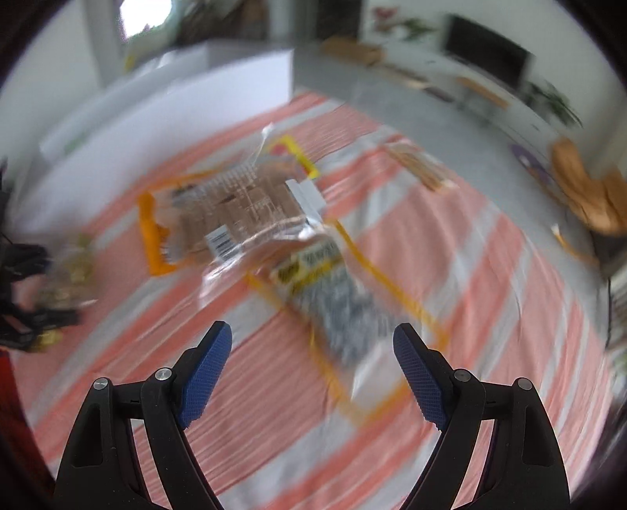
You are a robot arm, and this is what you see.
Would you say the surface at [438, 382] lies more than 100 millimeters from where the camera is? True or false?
false
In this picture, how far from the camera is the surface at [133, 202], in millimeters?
238 millimeters.
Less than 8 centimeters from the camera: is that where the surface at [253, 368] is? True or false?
false
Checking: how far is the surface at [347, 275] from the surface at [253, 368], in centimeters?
Around 10 centimeters.
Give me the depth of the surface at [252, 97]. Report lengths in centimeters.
Maybe 28 centimeters.
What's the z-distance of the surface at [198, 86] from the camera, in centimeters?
It's about 21 centimeters away.
